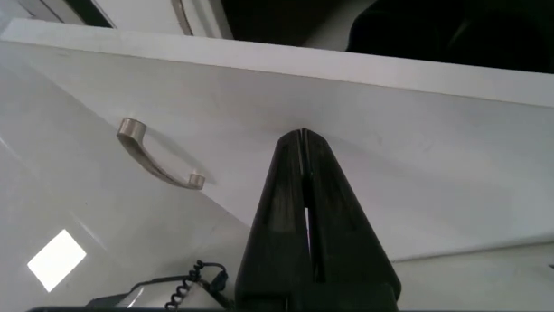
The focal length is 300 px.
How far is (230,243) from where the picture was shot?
0.87 meters

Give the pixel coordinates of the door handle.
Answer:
(150, 163)

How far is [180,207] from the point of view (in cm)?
92.4

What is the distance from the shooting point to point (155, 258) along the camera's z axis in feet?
2.90

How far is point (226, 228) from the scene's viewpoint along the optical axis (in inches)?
34.92
